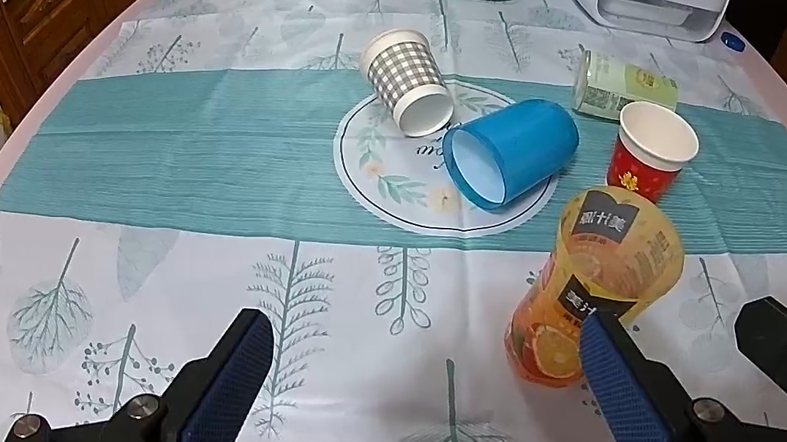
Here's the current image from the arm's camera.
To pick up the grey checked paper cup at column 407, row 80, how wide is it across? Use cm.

5.9

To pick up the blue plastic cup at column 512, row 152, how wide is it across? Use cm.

6.9

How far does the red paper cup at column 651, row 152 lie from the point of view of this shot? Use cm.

30.2

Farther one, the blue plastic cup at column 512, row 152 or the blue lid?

blue lid

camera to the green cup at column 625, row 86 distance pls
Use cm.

39.9

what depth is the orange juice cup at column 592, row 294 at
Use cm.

17.7

